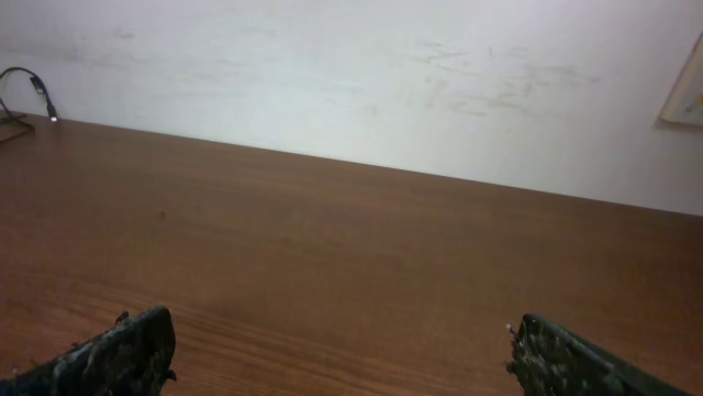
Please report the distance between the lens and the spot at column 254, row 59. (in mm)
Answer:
591 mm
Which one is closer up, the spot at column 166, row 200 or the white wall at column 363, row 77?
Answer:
The spot at column 166, row 200
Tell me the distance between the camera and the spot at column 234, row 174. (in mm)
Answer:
560 mm
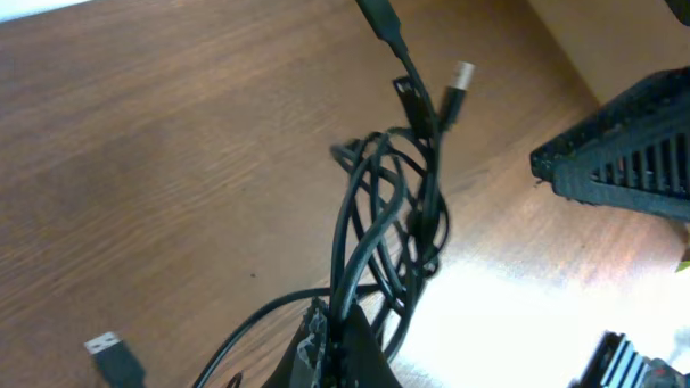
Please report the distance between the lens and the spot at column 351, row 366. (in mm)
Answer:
64 mm
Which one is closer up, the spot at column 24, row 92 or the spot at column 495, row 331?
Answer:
The spot at column 24, row 92
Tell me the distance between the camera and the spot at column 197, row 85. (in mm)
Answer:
409 mm
